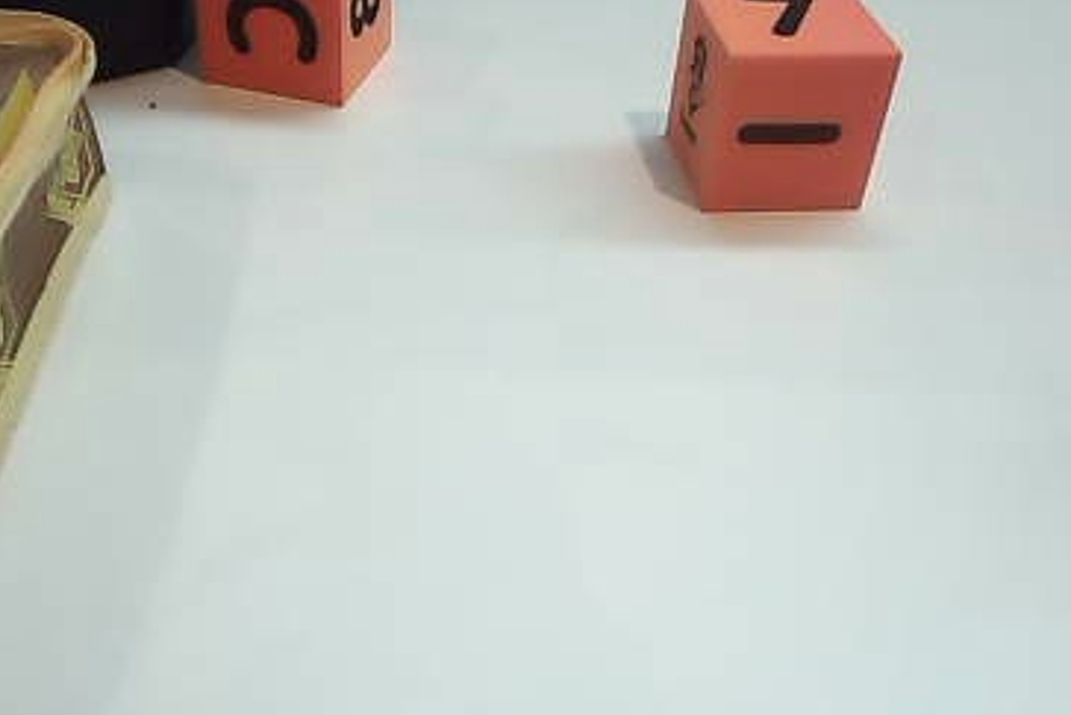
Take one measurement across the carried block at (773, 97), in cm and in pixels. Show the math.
Real size ≈ 6.6 cm
Edge pixels: (672, 97), (890, 97)
Size in the image = 890 − 672 = 218 px
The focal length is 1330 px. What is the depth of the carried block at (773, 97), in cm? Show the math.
Depth = focal length × real size ÷ size in the image = 1330 × 6.6 ÷ 218 = 40.3 cm
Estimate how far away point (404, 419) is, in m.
0.318
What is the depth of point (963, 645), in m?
0.273
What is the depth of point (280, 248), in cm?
37.3
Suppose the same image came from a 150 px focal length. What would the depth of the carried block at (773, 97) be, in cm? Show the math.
Depth = focal length × real size ÷ size in the image = 150 × 6.6 ÷ 218 = 4.5 cm
